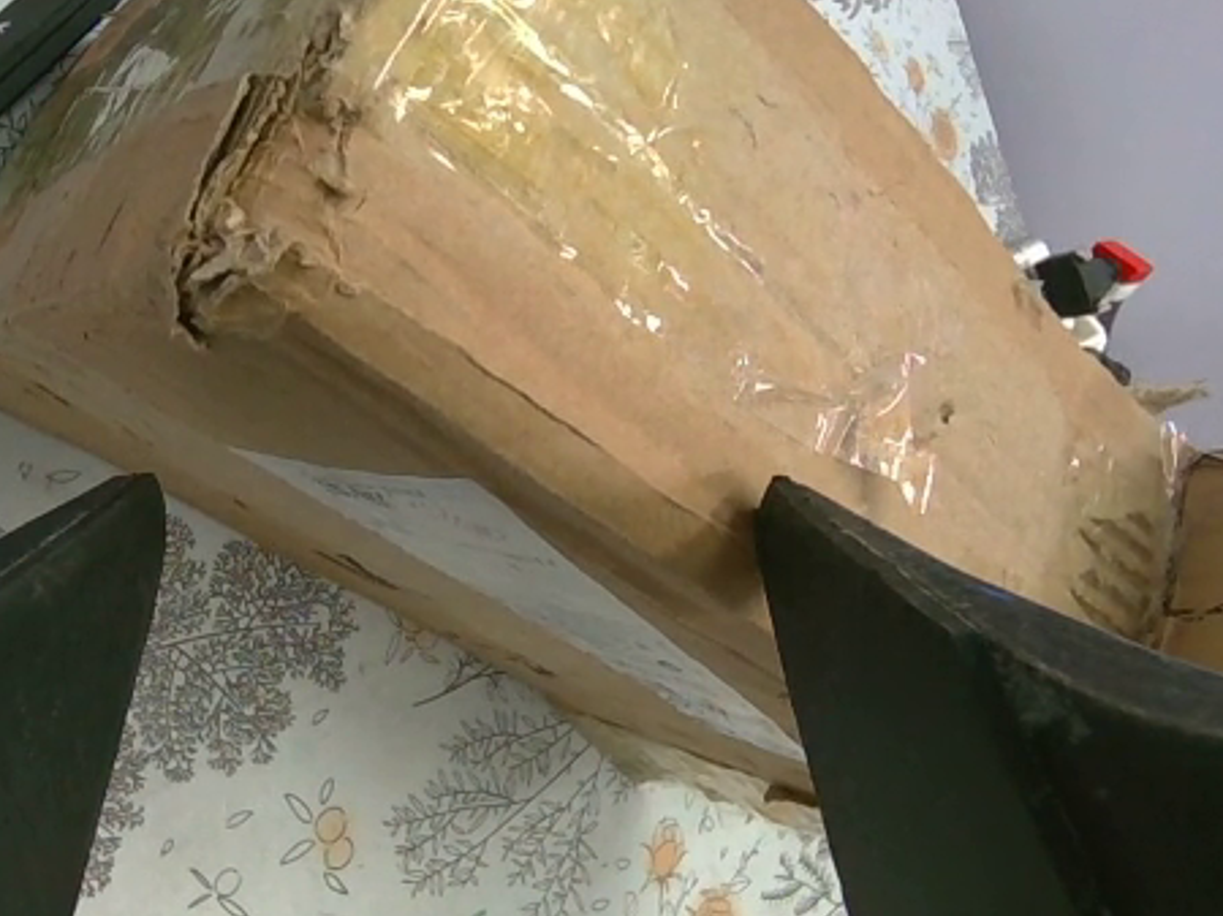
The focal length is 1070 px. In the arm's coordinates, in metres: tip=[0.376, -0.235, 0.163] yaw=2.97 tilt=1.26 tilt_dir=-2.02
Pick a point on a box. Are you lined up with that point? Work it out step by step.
Box: pixel (471, 224)
Where the gripper would land if it went straight down: (460, 505)
Error right in the image ~ -0.026 m
Error up in the image ~ 0.024 m
Image right, in the arm's axes = (cos(yaw), sin(yaw)) = (cos(2.97), sin(2.97)) = (-0.985, 0.171)
Image up, in the arm's axes = (-sin(yaw), cos(yaw)) = (-0.171, -0.985)
Move = error right * image right + error up * image up = -0.026 * (-0.985, 0.171) + 0.024 * (-0.171, -0.985) = (0.022, -0.028) m
Goal = tip + move = (0.376, -0.235) + (0.022, -0.028) = (0.398, -0.263) m
Distance to move = sqrt(0.022**2 + (-0.028)**2) = 0.036 m
Lined up (within 0.02 m)? 0.036 >= 0.02, so no
